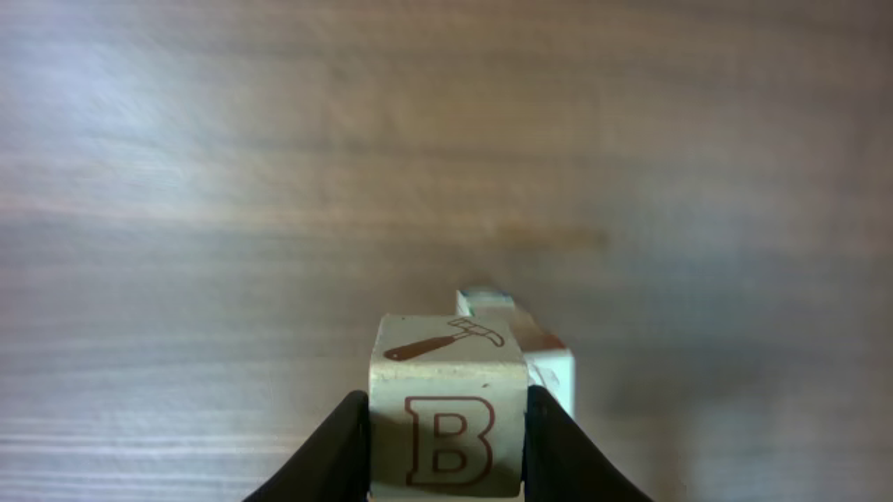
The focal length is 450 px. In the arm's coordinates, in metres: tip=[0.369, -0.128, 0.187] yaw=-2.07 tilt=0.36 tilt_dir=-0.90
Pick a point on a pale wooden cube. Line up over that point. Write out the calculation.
Pale wooden cube: pixel (448, 368)
Where the gripper would land: (443, 412)
Gap right in the picture ≈ 0.000 m
Gap up in the picture ≈ 0.012 m
Picture right, in the arm's axes = (cos(yaw), sin(yaw)) = (cos(-2.07), sin(-2.07)) = (-0.479, -0.878)
Picture up, in the arm's axes = (-sin(yaw), cos(yaw)) = (0.878, -0.479)
Move = gap right * picture right + gap up * picture up = 0.000 * (-0.479, -0.878) + 0.012 * (0.878, -0.479) = (0.011, -0.006) m
Goal = tip + move = (0.369, -0.128) + (0.011, -0.006) = (0.380, -0.134) m
Distance to move = sqrt(0.011^2 + (-0.006)^2) = 0.013 m
Already lined up (within 0.02 m)? 0.013 < 0.02, so yes
